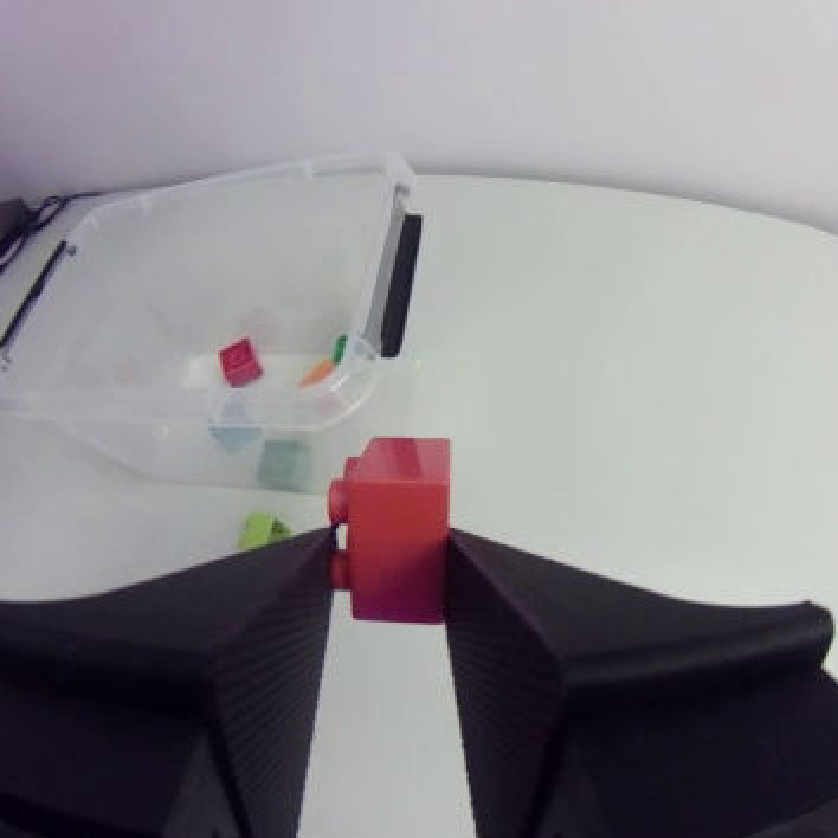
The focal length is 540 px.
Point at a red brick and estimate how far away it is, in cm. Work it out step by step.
Location: (398, 526)
Opposite edges: (346, 530), (448, 530)
Size in pixels = 448 − 346 = 102 px
Actual size ≈ 1.9 cm
Distance = focal length × actual size / size in pixels = 540 × 1.9 / 102 = 10.1 cm
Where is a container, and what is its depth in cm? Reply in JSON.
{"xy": [216, 308], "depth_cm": 44.8}
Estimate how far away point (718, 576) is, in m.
0.296
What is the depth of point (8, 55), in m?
0.546
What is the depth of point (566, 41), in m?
0.400
